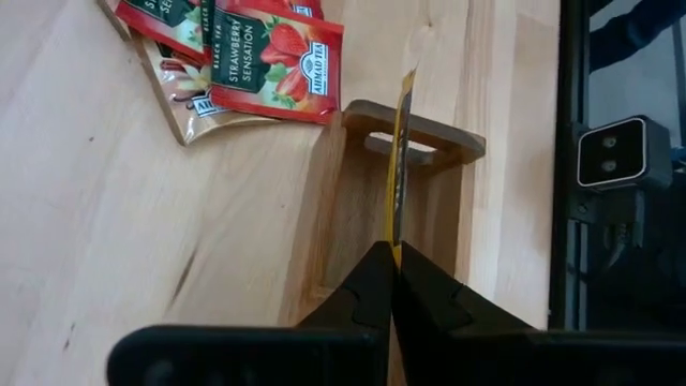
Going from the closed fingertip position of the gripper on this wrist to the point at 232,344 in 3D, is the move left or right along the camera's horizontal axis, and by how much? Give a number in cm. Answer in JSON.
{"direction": "left", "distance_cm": 2.1}

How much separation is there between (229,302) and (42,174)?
0.11 m

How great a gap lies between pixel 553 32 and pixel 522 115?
99 mm

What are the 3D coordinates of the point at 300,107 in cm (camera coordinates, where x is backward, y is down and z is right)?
(-20.0, -5.1, -2.6)

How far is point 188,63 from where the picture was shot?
18.3 cm

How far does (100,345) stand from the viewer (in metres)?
0.15

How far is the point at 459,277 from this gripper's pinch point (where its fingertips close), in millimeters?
72

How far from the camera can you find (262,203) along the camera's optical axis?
0.622 ft

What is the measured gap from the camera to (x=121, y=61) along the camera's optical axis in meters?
0.18

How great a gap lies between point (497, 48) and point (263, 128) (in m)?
0.20

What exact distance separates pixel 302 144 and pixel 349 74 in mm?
60

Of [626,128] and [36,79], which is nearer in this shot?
[36,79]

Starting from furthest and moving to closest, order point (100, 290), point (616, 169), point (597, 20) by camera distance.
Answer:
point (597, 20) > point (616, 169) > point (100, 290)

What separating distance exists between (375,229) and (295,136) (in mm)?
72

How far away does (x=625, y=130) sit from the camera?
231mm

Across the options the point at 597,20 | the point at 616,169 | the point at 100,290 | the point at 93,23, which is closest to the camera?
the point at 100,290

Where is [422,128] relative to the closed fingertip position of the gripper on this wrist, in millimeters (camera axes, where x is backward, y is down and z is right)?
(-45, -50, 24)

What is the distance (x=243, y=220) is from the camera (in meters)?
0.18

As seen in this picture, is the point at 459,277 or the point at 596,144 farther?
the point at 596,144

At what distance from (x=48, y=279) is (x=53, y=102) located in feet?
0.28

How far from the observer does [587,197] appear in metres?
0.25

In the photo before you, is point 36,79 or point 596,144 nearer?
point 36,79

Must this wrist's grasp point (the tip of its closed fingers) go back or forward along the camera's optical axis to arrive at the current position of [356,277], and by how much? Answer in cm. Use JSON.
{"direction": "back", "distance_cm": 3.3}

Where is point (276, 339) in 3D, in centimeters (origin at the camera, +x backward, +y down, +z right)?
(-3.4, 1.4, -0.7)

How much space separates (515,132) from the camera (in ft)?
0.86

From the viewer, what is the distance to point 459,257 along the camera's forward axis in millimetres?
166

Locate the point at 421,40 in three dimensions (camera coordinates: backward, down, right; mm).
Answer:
(-250, -113, 55)
